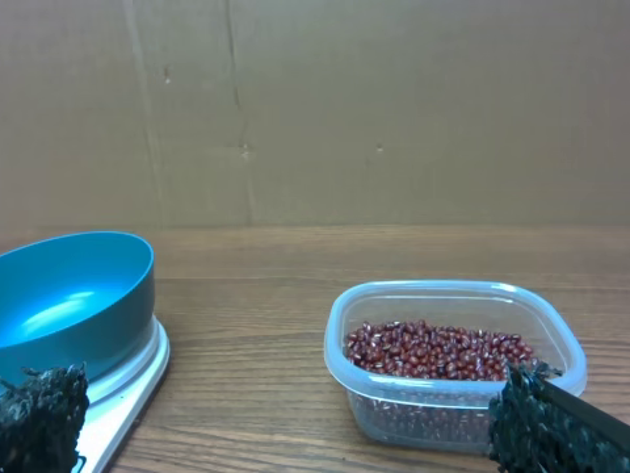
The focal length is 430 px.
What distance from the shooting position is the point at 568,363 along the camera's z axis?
263 millimetres

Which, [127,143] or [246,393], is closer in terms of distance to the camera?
[246,393]

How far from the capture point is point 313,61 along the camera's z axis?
558mm

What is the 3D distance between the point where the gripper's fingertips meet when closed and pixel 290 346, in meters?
0.310

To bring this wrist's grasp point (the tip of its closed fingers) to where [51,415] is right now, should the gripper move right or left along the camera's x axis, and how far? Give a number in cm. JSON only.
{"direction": "left", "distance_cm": 4.7}

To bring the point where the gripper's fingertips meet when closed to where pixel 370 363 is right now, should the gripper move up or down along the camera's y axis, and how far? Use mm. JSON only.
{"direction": "down", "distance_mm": 56}

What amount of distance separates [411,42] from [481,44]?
8.4 centimetres

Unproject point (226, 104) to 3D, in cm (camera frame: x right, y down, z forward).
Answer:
(-12.5, -18.5, 59.2)

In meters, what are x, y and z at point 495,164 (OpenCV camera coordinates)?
(0.245, -0.098, 0.589)

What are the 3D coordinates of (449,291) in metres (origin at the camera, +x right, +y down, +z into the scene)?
(0.107, 0.043, 0.343)

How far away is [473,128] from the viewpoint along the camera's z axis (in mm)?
571

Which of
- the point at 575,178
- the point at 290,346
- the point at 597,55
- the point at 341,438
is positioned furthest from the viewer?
the point at 575,178

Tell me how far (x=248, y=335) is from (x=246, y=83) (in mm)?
348

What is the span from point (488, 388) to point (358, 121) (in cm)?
41.9

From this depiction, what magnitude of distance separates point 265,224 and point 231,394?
34.9 cm

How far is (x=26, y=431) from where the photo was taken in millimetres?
73

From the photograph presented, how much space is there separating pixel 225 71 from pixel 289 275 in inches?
11.51

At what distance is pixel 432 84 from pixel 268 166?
9.78 inches

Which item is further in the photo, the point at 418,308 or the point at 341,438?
the point at 418,308

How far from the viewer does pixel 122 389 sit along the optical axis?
0.321 metres

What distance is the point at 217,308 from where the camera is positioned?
1.507ft

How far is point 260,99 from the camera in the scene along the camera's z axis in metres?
0.584

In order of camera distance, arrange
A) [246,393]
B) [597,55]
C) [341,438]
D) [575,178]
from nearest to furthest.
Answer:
[341,438] → [246,393] → [597,55] → [575,178]

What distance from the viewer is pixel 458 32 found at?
527mm

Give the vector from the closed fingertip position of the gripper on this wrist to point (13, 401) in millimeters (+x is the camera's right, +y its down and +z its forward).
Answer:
(-48, -6, -24)

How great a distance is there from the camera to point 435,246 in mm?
567

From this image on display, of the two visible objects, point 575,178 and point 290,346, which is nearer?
point 290,346
